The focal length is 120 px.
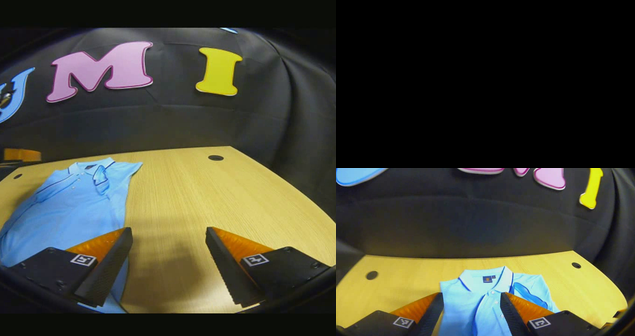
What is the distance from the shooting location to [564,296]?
29.3 centimetres

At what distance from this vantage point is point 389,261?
1.153ft

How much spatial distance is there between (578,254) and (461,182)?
0.70 metres

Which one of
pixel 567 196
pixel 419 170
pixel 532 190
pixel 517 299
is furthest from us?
pixel 567 196

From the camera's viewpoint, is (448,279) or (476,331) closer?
(476,331)

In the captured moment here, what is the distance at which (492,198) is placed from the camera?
0.27 metres

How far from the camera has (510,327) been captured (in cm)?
9.6

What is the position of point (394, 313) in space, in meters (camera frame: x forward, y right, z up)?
(0.070, -0.078, -0.067)

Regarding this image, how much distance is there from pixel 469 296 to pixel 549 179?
1.427 feet

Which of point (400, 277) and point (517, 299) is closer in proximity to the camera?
point (517, 299)

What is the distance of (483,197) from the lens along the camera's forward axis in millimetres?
264

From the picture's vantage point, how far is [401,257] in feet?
1.26

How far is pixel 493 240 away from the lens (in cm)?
38.6

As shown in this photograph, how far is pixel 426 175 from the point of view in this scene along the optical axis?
189 mm

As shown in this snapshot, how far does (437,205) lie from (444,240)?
134 millimetres

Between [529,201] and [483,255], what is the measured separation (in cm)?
26.0

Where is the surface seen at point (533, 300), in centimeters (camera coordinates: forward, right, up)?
(28.4, 13.2, -15.1)

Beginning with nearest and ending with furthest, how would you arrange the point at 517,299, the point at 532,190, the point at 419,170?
the point at 517,299 → the point at 419,170 → the point at 532,190

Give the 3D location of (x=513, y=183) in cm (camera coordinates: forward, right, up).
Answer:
(24.9, 7.4, 19.1)

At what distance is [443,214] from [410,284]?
246mm

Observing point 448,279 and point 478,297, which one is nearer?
point 478,297

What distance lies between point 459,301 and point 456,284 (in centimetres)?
6.9

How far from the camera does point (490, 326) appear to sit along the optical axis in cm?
21.1
